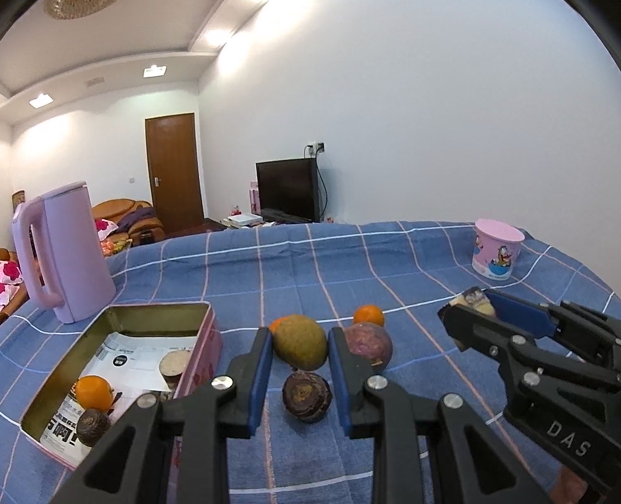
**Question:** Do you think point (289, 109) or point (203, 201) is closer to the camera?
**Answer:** point (289, 109)

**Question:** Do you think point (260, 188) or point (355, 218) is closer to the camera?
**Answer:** point (355, 218)

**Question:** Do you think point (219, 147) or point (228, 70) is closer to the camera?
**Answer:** point (228, 70)

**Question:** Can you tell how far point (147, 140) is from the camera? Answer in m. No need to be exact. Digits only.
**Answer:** 3.2

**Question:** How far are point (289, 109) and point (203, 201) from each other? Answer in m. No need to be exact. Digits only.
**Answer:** 2.9

